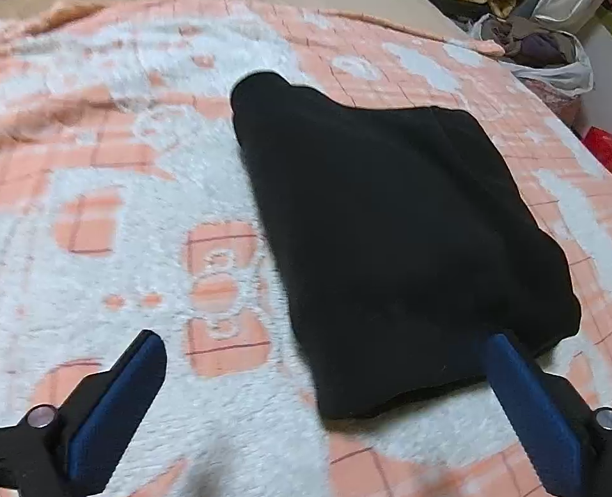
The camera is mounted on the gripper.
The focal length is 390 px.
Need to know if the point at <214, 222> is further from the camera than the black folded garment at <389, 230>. Yes
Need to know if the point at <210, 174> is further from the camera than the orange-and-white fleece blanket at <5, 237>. Yes
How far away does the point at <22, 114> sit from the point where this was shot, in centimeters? 24.7 centimeters
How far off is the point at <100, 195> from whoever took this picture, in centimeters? 24.6 centimeters
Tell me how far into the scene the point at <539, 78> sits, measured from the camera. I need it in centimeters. 119.7 centimeters
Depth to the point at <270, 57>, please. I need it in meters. 0.410 meters
